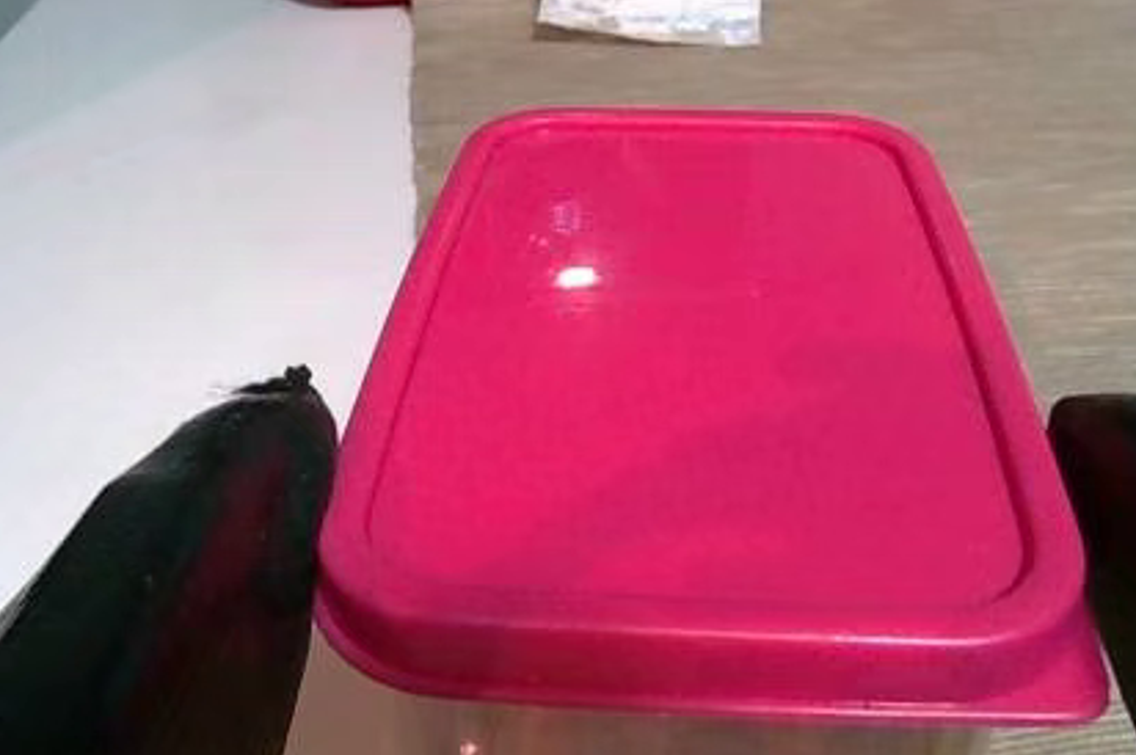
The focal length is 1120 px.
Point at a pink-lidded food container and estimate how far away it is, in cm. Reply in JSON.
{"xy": [707, 555], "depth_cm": 8.5}
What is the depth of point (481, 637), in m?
0.080
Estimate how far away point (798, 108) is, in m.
0.323
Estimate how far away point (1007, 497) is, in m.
0.089
